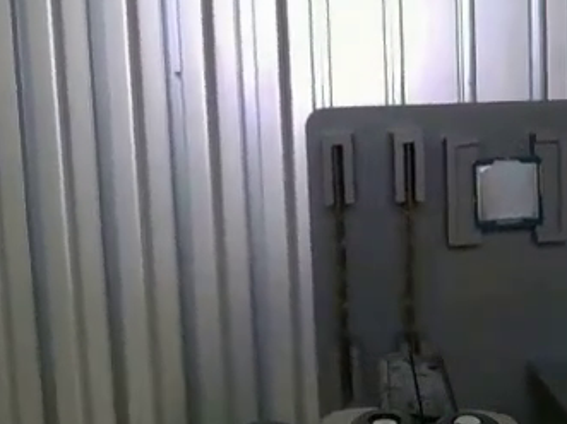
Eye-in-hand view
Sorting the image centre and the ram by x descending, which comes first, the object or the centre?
The object

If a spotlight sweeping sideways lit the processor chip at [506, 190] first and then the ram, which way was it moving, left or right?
Left

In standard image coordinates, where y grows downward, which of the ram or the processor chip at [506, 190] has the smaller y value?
The processor chip

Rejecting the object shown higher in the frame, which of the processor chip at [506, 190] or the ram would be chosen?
The ram

